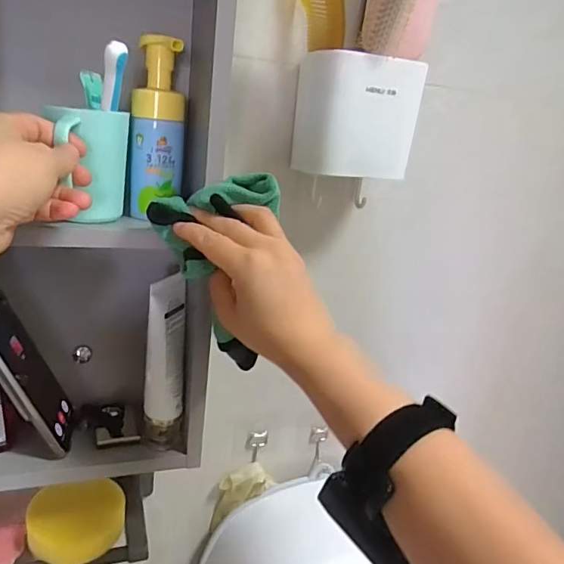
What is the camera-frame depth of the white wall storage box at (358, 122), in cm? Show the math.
Opposite edges: (294, 114), (419, 114)
Actual span parallel to the image plane ≈ 12.6 cm
Span in pixels = 419 − 294 = 125 px
Focal length ≈ 470 px
Distance from the camera = focal length × actual span / span in pixels = 470 × 12.6 / 125 = 47.4 cm
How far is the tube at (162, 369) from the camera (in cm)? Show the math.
Opposite edges: (169, 276), (161, 446)
Actual span parallel to the image plane ≈ 16.7 cm
Span in pixels = √((169 − 161)² + (446 − 276)²) = 170 px
Distance from the camera = focal length × actual span / span in pixels = 470 × 16.7 / 170 = 46.2 cm
